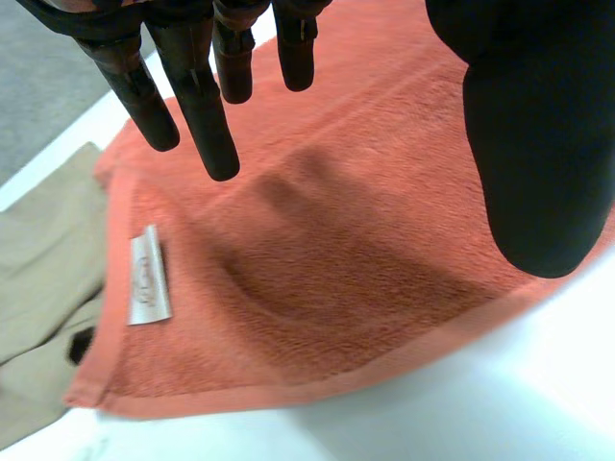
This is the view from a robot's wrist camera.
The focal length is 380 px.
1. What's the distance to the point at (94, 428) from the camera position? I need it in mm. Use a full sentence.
Relative to the camera, the point at (94, 428) sits at a depth of 190 mm.
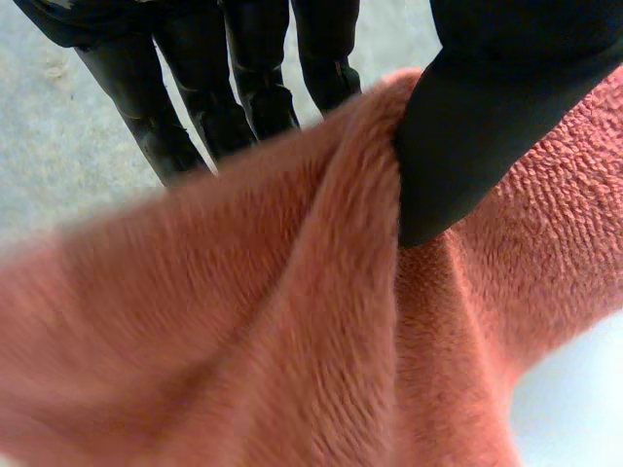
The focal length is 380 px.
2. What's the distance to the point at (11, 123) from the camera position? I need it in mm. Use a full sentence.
Relative to the camera, the point at (11, 123) sits at a depth of 491 mm.
